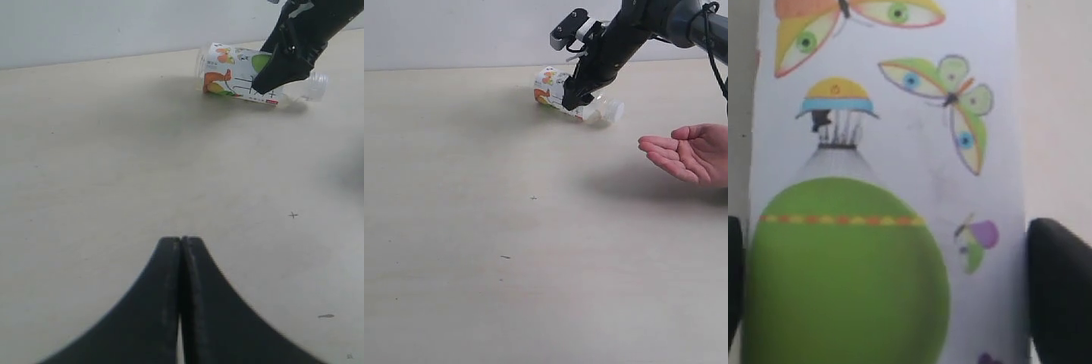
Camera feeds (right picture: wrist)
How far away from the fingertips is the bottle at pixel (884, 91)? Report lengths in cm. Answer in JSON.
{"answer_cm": 4.1}
